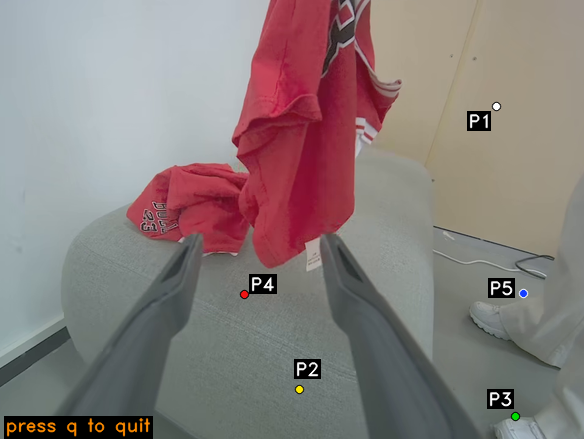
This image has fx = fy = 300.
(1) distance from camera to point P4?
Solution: 35.9 centimetres
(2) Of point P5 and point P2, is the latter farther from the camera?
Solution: nope
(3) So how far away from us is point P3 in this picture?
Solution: 67.1 centimetres
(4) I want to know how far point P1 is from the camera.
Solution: 121.6 centimetres
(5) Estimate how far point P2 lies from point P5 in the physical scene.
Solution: 120.1 centimetres
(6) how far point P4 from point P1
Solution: 131.9 centimetres
